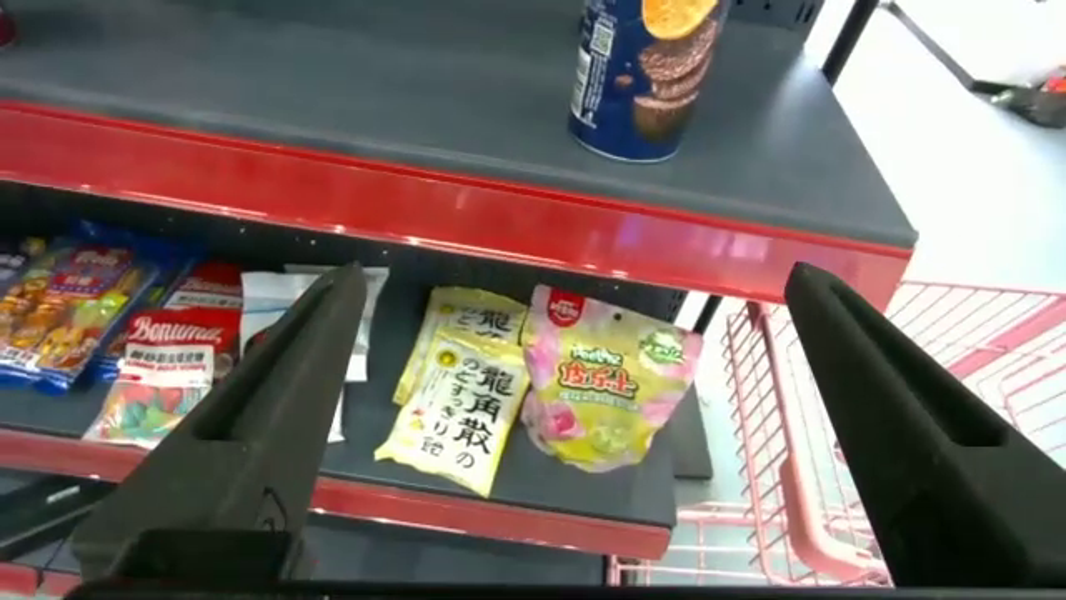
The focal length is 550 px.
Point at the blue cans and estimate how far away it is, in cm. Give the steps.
Position in the image: (642, 67)
Edges: (576, 68), (700, 83)
Apparent size = sqrt((700 - 576)^2 + (83 - 68)^2) = 125 px
Real size ≈ 6.2 cm
Depth = focal length * real size / apparent size = 550 * 6.2 / 125 = 27.3 cm
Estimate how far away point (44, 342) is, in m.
0.613
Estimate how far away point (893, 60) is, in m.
2.788
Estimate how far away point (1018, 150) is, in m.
2.373
